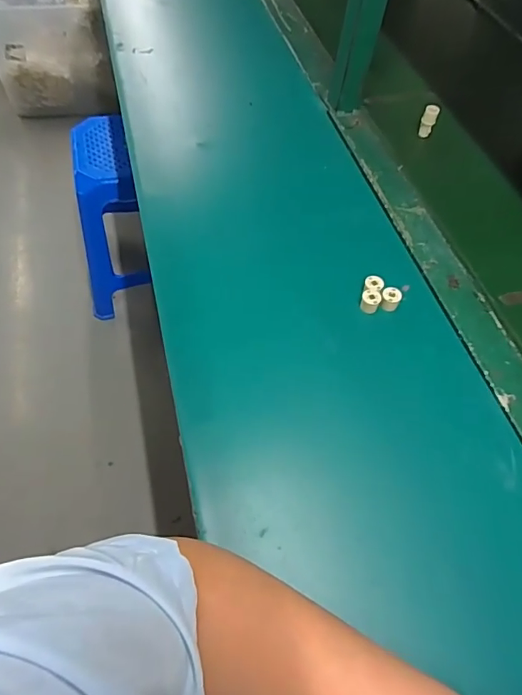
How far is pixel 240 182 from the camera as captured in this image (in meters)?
0.634

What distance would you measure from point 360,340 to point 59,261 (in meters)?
1.699

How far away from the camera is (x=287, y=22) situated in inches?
33.49

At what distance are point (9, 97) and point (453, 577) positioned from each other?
197.3cm

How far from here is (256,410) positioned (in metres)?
0.469

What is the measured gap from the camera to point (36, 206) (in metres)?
1.856

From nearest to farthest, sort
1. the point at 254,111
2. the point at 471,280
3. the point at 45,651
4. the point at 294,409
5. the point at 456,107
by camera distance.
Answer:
1. the point at 45,651
2. the point at 294,409
3. the point at 471,280
4. the point at 254,111
5. the point at 456,107

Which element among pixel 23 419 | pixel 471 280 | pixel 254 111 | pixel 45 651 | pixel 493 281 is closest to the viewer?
pixel 45 651

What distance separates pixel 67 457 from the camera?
113.6 centimetres

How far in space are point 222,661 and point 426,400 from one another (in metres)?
0.293

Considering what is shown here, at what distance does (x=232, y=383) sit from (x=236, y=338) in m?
0.055

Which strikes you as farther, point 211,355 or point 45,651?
point 211,355

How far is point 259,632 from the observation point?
0.291 meters

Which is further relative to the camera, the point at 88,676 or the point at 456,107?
the point at 456,107

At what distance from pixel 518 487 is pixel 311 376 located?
20.8cm

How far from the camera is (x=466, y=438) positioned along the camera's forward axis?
0.446 m

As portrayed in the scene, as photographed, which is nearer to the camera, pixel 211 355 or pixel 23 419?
pixel 211 355

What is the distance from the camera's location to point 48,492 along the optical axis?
1.093 metres

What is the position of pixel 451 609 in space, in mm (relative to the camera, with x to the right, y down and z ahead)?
(147, 202, 373)

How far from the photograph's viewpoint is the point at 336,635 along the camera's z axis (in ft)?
0.975

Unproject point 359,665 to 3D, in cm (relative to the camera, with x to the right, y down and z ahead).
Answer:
(5.8, 18.9, 28.5)

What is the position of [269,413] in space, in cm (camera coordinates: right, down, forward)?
(0.8, 6.4, 46.8)

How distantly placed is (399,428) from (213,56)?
0.697 m
